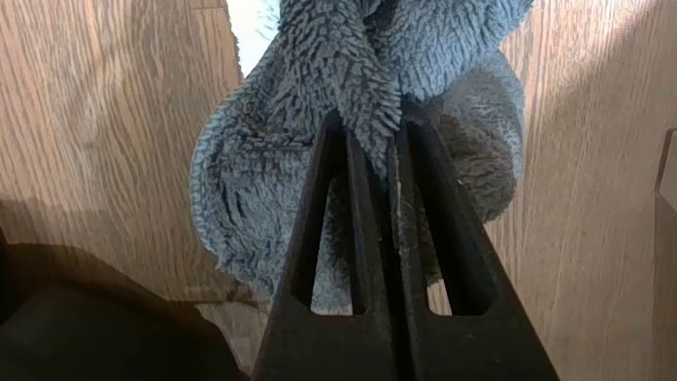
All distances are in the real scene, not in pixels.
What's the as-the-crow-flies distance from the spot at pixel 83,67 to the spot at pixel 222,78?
I get 4.1 inches.
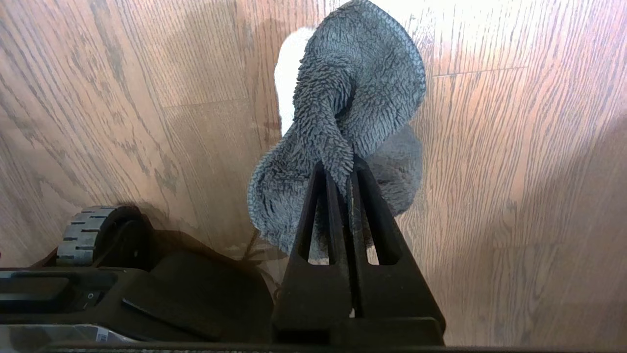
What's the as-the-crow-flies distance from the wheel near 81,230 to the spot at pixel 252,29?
I get 13.7 inches.
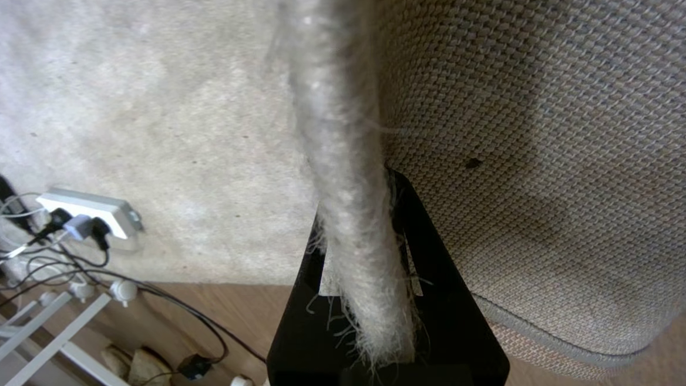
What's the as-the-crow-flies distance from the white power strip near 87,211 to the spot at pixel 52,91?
I get 7.5 inches.
